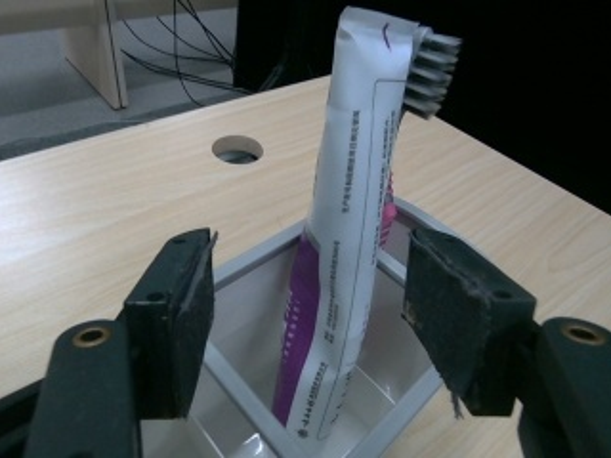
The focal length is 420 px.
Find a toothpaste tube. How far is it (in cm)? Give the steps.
Pixel: (344, 231)
Edges: (306, 223), (383, 238)
Apparent size = √((383 − 306)² + (238 − 223)²) = 78 px
True size ≈ 2.8 cm
Distance = focal length × true size / apparent size = 420 × 2.8 / 78 = 15.1 cm
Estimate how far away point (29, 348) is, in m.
0.237
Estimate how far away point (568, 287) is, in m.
0.326
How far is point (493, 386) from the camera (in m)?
0.072
